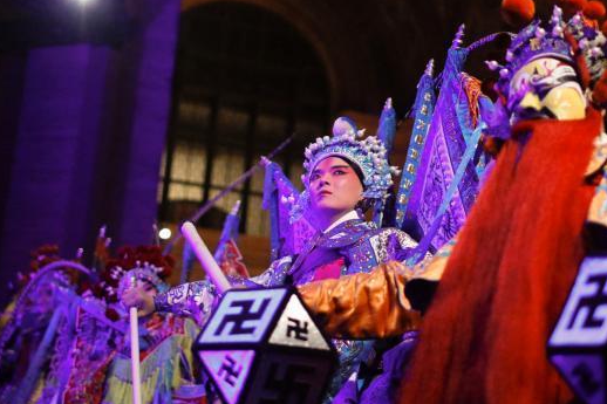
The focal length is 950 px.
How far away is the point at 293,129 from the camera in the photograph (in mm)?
20077

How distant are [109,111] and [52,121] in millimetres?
722

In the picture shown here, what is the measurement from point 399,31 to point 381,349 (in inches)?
621

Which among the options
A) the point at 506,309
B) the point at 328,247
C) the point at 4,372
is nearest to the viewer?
the point at 506,309

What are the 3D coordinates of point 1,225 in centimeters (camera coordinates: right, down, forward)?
(-399, 31, 1262)

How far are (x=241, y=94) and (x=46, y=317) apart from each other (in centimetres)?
1234

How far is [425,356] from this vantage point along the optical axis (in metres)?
2.54

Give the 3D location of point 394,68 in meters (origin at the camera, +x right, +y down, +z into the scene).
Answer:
(1.86, -2.74, 19.46)

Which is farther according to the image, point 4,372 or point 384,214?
point 4,372

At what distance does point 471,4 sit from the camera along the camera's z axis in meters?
17.8

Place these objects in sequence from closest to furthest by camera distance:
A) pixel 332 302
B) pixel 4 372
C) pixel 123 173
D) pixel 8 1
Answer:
pixel 332 302, pixel 4 372, pixel 123 173, pixel 8 1

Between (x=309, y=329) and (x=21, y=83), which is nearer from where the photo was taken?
(x=309, y=329)

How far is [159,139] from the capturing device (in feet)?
36.7

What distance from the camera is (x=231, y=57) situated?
65.6ft

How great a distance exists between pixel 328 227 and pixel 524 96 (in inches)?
68.6

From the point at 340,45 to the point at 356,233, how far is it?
16.1 m

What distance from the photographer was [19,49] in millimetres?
12643

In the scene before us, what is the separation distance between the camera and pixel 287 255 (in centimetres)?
474

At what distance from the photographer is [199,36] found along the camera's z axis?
64.9 ft

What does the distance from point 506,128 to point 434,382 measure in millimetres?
825

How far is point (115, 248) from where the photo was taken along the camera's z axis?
10.7m

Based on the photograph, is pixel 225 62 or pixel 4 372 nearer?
pixel 4 372

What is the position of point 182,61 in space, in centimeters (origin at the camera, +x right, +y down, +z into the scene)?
(-250, -290, 1961)
